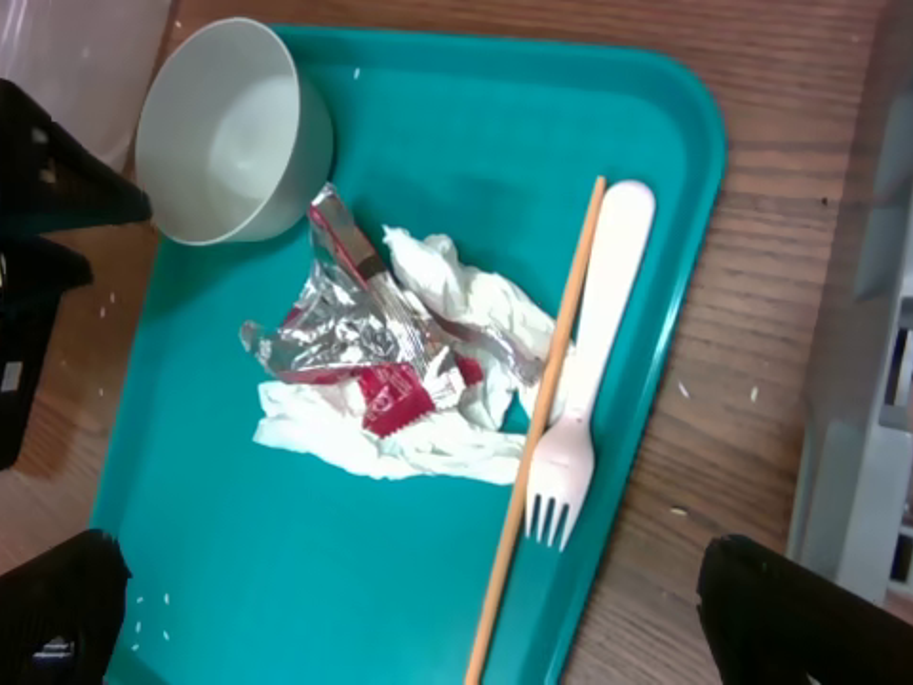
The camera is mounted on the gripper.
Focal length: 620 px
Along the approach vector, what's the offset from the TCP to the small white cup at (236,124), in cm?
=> Estimated 31.7 cm.
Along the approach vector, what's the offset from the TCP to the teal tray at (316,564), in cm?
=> Estimated 17.7 cm.
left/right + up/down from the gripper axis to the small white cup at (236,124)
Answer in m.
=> You'd move 0.107 m to the left and 0.036 m up.
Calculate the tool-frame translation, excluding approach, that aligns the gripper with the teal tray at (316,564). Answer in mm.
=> The alignment correction needed for the teal tray at (316,564) in the gripper's own frame is 51 mm to the left and 174 mm down.
